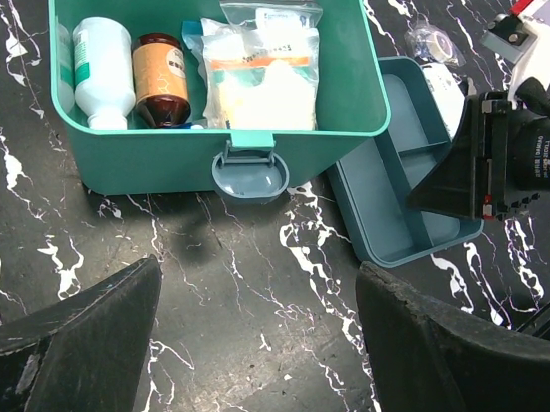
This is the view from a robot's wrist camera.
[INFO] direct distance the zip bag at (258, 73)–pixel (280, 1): 7 cm.
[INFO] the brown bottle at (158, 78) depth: 31 cm.
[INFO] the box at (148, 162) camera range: 25 cm.
